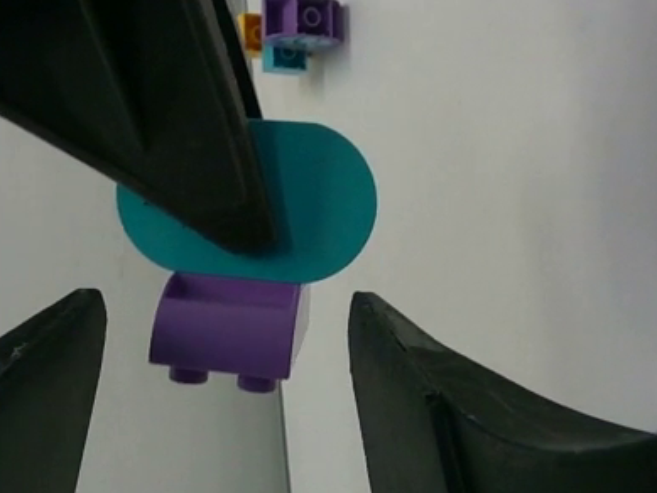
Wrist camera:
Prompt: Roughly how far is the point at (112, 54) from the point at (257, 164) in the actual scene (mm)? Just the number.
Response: 41

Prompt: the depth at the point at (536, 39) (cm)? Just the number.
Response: 35.0

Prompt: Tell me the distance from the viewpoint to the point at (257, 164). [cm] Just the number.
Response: 15.2

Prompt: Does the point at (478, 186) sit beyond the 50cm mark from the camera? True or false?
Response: false

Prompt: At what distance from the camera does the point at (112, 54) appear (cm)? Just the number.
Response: 14.0

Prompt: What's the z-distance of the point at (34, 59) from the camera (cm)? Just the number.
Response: 14.3

